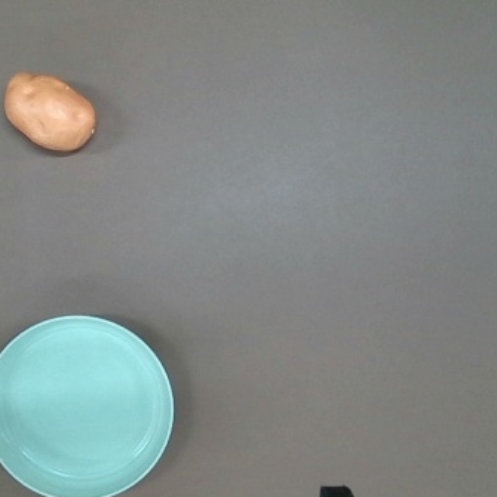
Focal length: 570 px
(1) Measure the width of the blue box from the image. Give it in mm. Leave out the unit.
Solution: Blue box not found
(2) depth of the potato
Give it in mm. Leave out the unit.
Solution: 545
